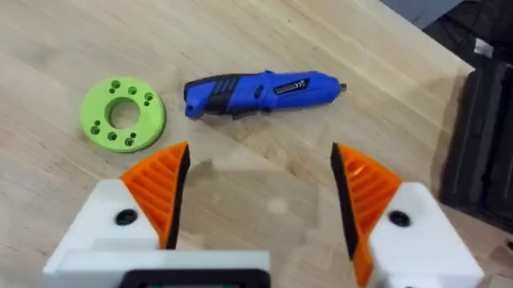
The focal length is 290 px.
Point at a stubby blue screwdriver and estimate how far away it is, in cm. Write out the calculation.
Position in the image: (236, 95)
Edge pixels: (263, 72), (266, 111)
Apparent size = √((266 − 263)² + (111 − 72)²) = 39 px
True size ≈ 4.9 cm
Depth = focal length × true size / apparent size = 290 × 4.9 / 39 = 36.4 cm
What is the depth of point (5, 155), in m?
0.32
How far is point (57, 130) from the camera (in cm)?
33.6
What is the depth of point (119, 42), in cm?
36.6
